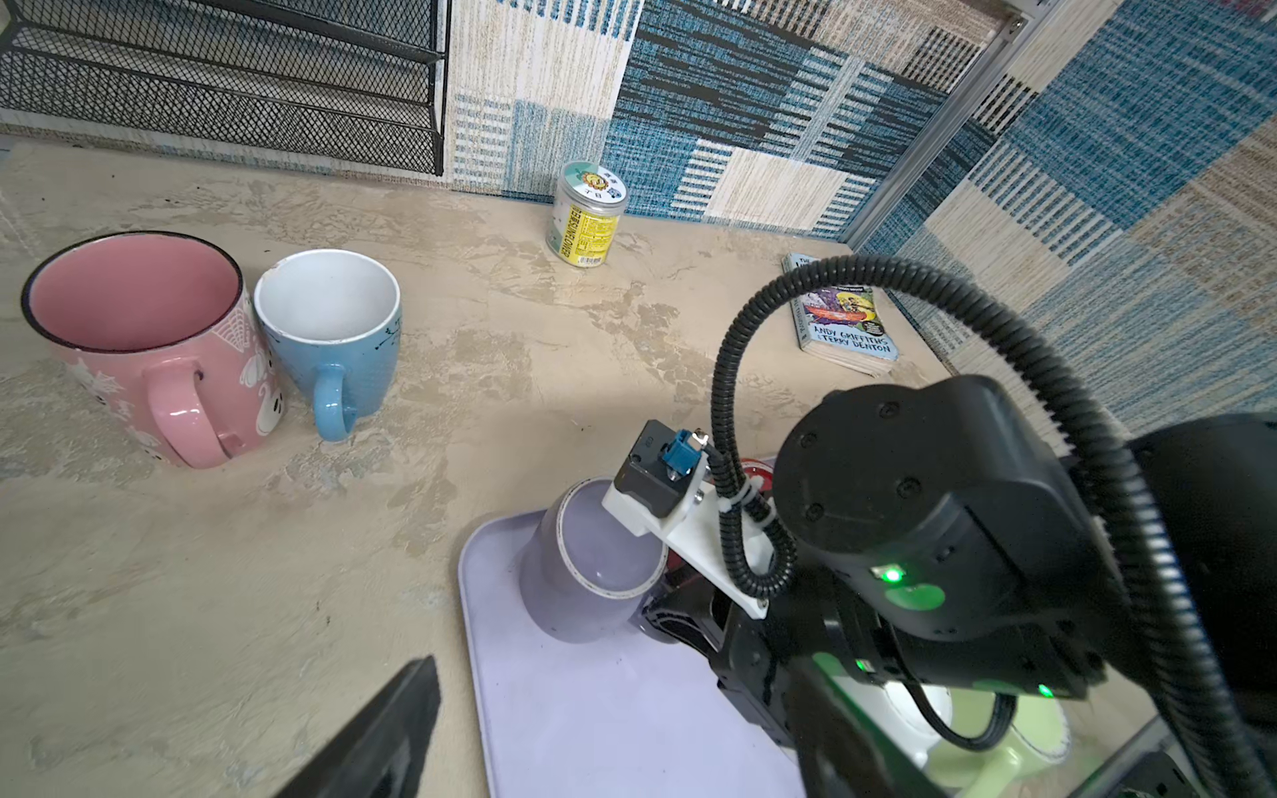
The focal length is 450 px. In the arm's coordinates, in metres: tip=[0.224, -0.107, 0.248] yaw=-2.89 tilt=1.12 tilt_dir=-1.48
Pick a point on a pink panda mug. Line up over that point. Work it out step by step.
Pink panda mug: at (140, 306)
Going straight down, the gripper lands at: (490, 703)
Error right in the picture ≈ -0.243 m
Error up in the picture ≈ 0.186 m
Picture right, in the arm's axes = (cos(yaw), sin(yaw)) = (cos(-2.89), sin(-2.89)) = (-0.969, -0.249)
Picture up, in the arm's axes = (-sin(yaw), cos(yaw)) = (0.249, -0.969)
Move = error right × picture right + error up × picture up = -0.243 × (-0.969, -0.249) + 0.186 × (0.249, -0.969) = (0.282, -0.120) m
Goal = tip + move = (0.224, -0.107) + (0.282, -0.120) = (0.506, -0.227) m
Length of the move = √(0.282² + (-0.120)²) = 0.306 m
Already lined up (within 0.02 m)? 0.306 ≥ 0.02, so no
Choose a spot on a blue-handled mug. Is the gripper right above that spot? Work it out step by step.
Blue-handled mug: at (325, 297)
Going straight down, the gripper lands at: (490, 703)
Error right in the picture ≈ -0.158 m
Error up in the picture ≈ 0.230 m
Picture right, in the arm's axes = (cos(yaw), sin(yaw)) = (cos(-2.89), sin(-2.89)) = (-0.969, -0.249)
Picture up, in the arm's axes = (-sin(yaw), cos(yaw)) = (0.249, -0.969)
Move = error right × picture right + error up × picture up = -0.158 × (-0.969, -0.249) + 0.230 × (0.249, -0.969) = (0.210, -0.184) m
Goal = tip + move = (0.224, -0.107) + (0.210, -0.184) = (0.434, -0.291) m
Length of the move = √(0.210² + (-0.184)²) = 0.279 m
Lined up (within 0.02 m)? 0.279 ≥ 0.02, so no
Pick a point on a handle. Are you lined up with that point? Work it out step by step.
Handle: at (179, 413)
Going straight down, the gripper lands at: (490, 703)
Error right in the picture ≈ -0.176 m
Error up in the picture ≈ 0.107 m
Picture right, in the arm's axes = (cos(yaw), sin(yaw)) = (cos(-2.89), sin(-2.89)) = (-0.969, -0.249)
Picture up, in the arm's axes = (-sin(yaw), cos(yaw)) = (0.249, -0.969)
Move = error right × picture right + error up × picture up = -0.176 × (-0.969, -0.249) + 0.107 × (0.249, -0.969) = (0.197, -0.060) m
Goal = tip + move = (0.224, -0.107) + (0.197, -0.060) = (0.421, -0.167) m
Length of the move = √(0.197² + (-0.060)²) = 0.206 m
Lined up (within 0.02 m)? 0.206 ≥ 0.02, so no
